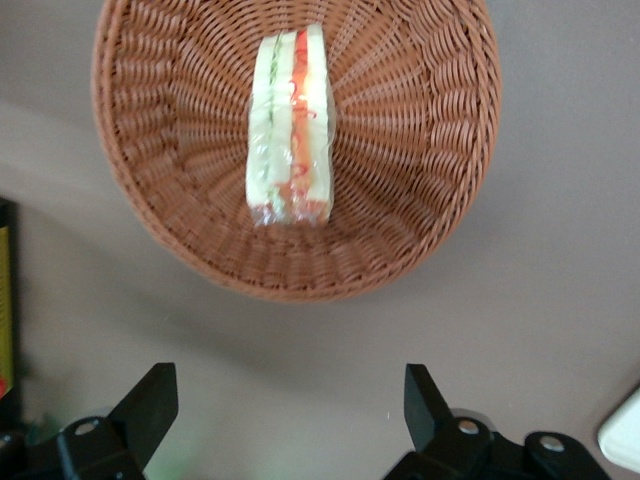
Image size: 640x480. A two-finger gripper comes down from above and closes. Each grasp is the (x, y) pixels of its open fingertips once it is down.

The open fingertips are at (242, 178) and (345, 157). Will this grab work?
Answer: Yes

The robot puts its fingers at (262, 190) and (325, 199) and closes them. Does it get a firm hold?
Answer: No

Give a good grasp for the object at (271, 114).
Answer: [[233, 165], [352, 164]]

